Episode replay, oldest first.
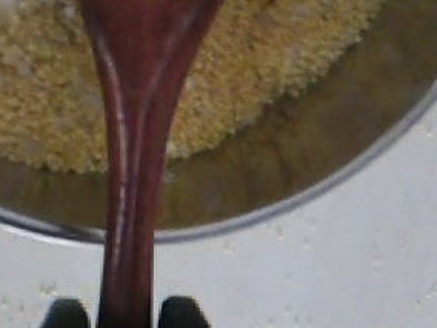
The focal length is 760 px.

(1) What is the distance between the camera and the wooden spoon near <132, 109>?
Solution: 10.8 cm
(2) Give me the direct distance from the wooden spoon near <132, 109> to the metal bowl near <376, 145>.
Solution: 5.9 cm
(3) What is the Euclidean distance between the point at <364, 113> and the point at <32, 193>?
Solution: 6.7 cm
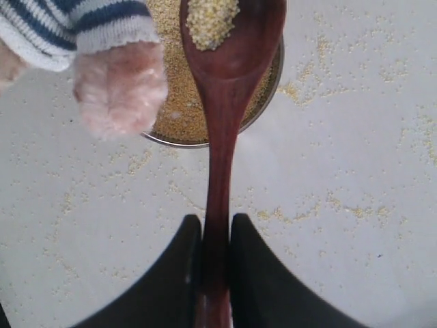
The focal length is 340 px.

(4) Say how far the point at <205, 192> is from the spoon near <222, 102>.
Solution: 21.2 cm
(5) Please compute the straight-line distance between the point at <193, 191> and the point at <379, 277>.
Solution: 18.3 cm
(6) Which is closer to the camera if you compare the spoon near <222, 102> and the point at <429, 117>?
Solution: the spoon near <222, 102>
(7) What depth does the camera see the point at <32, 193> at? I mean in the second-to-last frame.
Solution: 13.2 cm
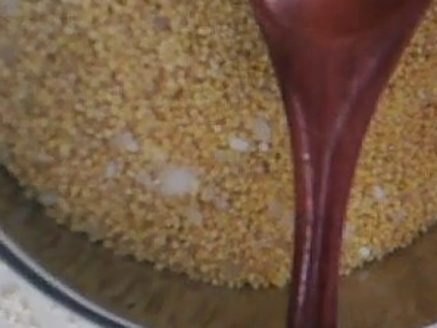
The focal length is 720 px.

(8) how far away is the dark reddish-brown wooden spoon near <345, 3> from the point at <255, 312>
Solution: 6.4 cm
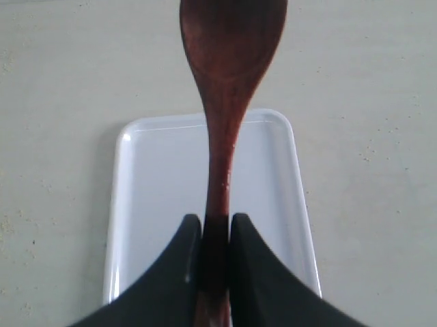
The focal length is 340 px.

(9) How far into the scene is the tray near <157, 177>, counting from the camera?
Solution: 37.2 cm
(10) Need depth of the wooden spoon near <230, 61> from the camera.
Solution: 10.8 cm
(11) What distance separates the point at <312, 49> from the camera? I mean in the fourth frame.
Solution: 42.8 cm
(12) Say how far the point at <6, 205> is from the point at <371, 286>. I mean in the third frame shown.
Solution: 7.4 cm
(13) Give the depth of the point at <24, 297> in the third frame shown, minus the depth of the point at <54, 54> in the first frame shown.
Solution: 5.4 cm
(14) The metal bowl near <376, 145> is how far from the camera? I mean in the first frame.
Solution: 14.9 cm
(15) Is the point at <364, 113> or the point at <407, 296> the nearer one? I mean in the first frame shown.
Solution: the point at <364, 113>
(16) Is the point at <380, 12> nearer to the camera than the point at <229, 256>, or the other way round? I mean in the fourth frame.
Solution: the point at <229, 256>
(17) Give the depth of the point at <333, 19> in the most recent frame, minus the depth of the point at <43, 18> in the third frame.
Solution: 32.7 cm
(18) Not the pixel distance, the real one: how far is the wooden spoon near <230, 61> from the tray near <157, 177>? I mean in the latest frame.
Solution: 28.0 cm
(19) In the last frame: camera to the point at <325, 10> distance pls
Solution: 45.2 cm
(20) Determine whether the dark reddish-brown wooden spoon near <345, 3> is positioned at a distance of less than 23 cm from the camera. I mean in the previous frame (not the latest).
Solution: yes
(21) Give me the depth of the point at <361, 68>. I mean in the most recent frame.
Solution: 40.9 cm
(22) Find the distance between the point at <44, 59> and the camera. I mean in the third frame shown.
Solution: 12.0 cm
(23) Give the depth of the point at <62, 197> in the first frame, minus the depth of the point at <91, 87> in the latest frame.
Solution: -29.7 cm
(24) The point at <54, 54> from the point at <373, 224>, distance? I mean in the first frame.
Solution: 14.3 cm
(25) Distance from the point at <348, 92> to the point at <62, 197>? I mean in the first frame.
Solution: 6.3 cm
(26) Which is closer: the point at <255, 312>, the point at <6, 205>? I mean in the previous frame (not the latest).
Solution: the point at <6, 205>
